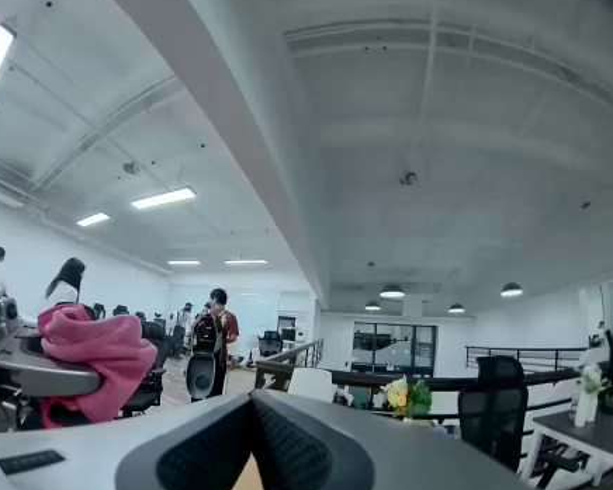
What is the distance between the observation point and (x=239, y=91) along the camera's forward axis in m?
0.79

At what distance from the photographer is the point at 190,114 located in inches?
84.57

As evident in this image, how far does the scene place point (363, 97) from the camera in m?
2.14

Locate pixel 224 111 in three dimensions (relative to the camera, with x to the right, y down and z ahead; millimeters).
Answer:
(-341, -628, 866)

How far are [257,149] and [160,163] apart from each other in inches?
108.09

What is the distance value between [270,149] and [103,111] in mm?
2375

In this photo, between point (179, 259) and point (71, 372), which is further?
point (179, 259)

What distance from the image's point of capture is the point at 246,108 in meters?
0.87

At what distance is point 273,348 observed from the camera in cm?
346.0

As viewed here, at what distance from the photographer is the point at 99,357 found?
11.5 centimetres

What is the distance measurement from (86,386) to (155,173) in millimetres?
3954

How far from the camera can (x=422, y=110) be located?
7.229ft

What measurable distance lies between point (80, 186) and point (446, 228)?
24.446 ft

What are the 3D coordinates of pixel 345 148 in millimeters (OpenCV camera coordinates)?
(537, -1275, 2810)

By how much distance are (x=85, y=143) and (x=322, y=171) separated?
3508 mm

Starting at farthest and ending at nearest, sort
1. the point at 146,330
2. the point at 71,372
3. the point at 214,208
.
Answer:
the point at 214,208 → the point at 146,330 → the point at 71,372

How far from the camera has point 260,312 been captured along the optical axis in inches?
214.78

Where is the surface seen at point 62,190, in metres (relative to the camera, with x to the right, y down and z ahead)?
(-4.923, -1.454, 2.628)

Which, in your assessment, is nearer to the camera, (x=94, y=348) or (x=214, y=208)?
(x=94, y=348)

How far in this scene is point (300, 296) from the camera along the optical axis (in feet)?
19.03

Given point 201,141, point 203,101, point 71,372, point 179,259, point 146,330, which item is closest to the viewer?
point 71,372

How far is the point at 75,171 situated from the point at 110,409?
4.75 metres

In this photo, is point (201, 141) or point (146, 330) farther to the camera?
point (201, 141)
